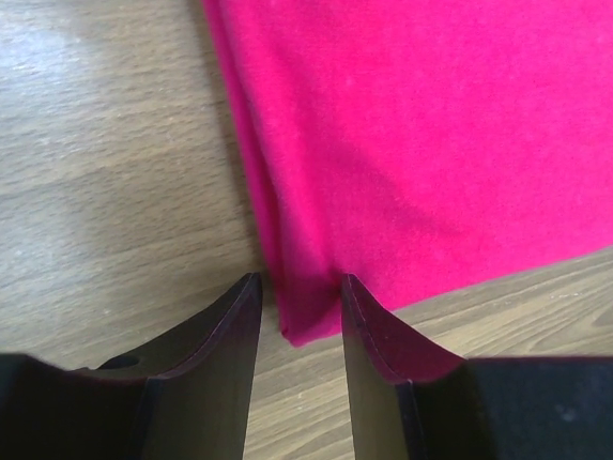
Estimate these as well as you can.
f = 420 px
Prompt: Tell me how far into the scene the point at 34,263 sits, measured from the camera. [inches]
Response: around 5.0 in

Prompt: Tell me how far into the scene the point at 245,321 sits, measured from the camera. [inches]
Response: around 4.5 in

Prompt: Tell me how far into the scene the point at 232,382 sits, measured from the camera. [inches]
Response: around 3.9 in

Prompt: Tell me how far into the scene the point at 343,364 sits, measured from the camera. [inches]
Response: around 7.3 in

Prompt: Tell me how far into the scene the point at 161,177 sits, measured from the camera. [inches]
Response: around 5.1 in

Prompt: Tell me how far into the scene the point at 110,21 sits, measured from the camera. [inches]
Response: around 4.4 in

